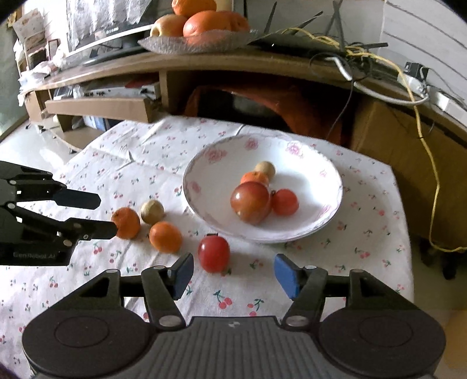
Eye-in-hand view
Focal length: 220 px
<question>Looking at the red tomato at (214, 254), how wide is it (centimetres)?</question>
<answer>About 3.0 cm across.</answer>
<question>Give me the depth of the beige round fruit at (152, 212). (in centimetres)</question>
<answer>That's 22.7 cm.</answer>
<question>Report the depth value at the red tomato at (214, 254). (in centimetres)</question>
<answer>Roughly 18.6 cm from the viewpoint.</answer>
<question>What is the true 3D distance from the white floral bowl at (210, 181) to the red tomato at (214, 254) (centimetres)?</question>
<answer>Somewhere around 10.7 cm.</answer>
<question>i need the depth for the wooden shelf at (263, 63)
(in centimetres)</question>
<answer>About 28.8 cm from the camera.</answer>
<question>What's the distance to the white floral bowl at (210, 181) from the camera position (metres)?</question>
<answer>Close to 0.264 m.</answer>
